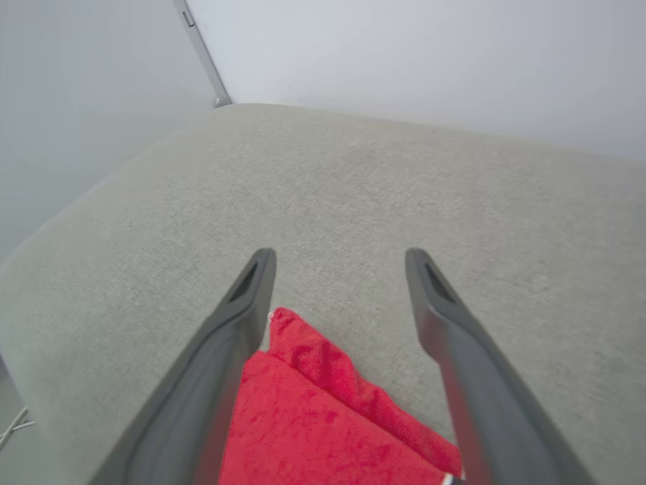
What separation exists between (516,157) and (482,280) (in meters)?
0.179

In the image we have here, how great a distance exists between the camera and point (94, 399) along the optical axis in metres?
0.264

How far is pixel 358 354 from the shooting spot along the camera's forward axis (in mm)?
227

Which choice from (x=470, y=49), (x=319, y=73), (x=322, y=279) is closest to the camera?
(x=322, y=279)

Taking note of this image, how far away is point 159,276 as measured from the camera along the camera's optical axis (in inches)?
12.96

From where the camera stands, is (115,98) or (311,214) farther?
(115,98)

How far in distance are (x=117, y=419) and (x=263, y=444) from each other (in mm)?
143

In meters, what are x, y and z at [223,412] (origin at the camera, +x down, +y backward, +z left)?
(0.035, -0.067, 0.020)

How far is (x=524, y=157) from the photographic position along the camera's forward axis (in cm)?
33.8

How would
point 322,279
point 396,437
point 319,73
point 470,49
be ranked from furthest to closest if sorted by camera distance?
point 319,73 > point 470,49 > point 322,279 > point 396,437

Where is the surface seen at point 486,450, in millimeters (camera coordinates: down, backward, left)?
(37, -56, -29)

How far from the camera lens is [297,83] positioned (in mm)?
775

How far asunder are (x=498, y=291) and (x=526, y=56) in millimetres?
411

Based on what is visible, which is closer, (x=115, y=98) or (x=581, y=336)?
(x=581, y=336)

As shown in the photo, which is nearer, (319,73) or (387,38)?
(387,38)

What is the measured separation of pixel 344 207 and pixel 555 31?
15.38 inches

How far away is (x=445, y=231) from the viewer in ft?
0.919

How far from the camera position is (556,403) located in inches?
7.01

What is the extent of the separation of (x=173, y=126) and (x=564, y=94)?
0.894m

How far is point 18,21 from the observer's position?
0.618 metres

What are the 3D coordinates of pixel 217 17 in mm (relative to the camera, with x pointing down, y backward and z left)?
(-549, -792, 260)

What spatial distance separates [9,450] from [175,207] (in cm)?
73.6

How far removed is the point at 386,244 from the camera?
0.935ft
